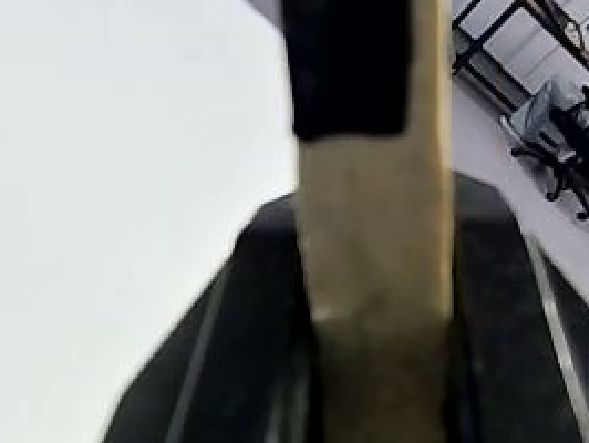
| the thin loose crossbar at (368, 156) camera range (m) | 0.058 |
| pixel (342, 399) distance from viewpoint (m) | 0.068 |
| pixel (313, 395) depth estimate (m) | 0.065 |
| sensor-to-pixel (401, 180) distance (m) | 0.058 |
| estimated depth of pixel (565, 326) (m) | 0.062 |
